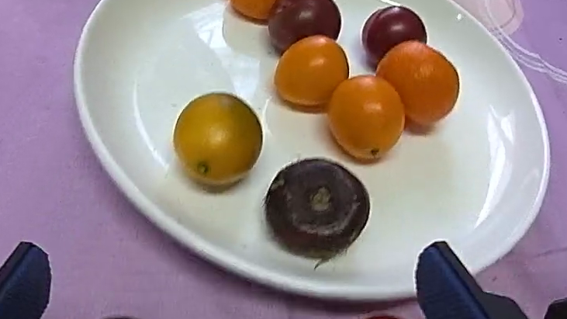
Question: To push the orange tangerine at <420, 82> toward the dark brown round fruit at <317, 206>, should I put my hand on the left or right side of the orange tangerine at <420, 82>, as seen from the camera?
Answer: Right

Question: After trading the spots of the orange tangerine at <420, 82> and the dark brown round fruit at <317, 206>, which way would the dark brown round fruit at <317, 206> have moved in the picture, right or left?
Answer: Right

